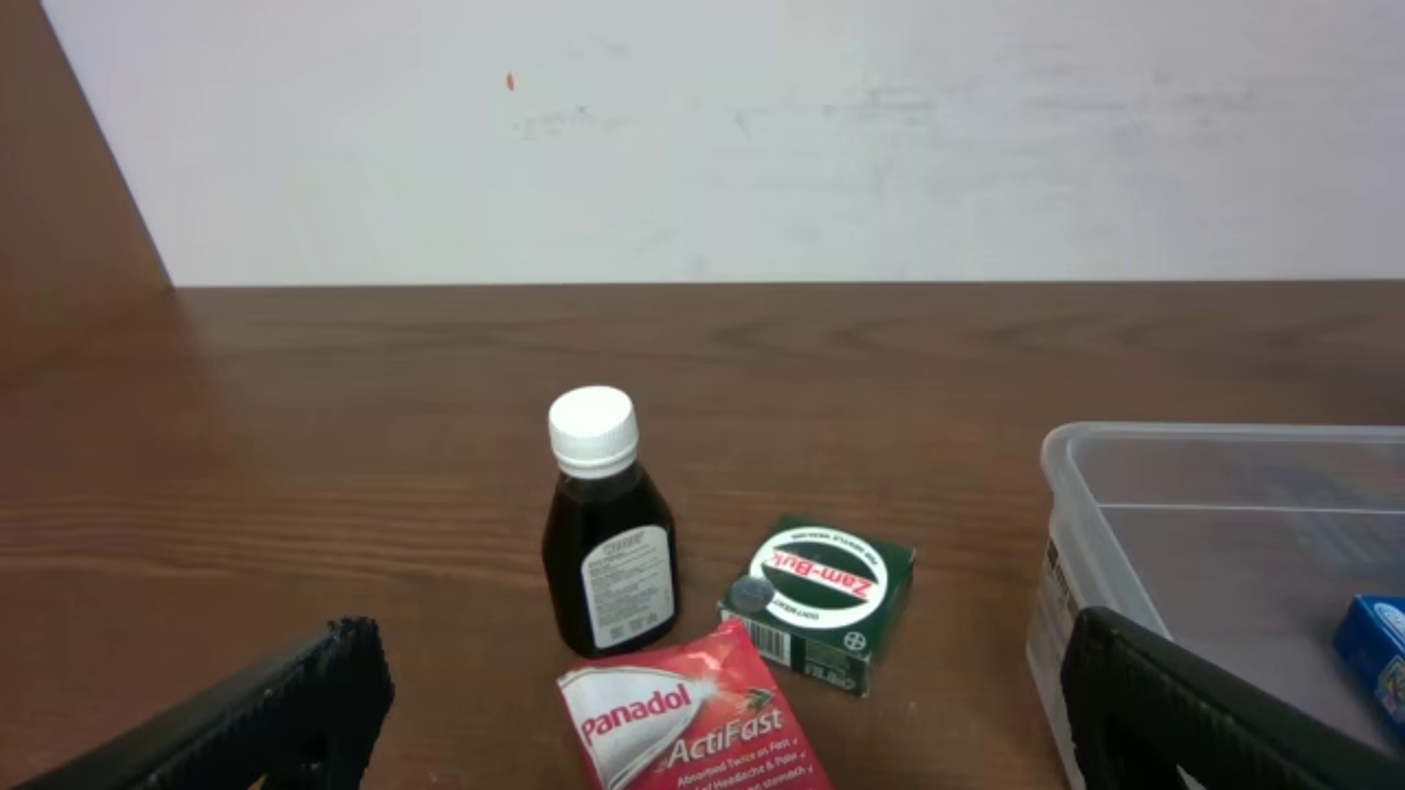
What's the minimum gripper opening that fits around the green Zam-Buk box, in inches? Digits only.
2.4
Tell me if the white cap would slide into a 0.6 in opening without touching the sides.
nope
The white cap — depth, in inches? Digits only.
9.8
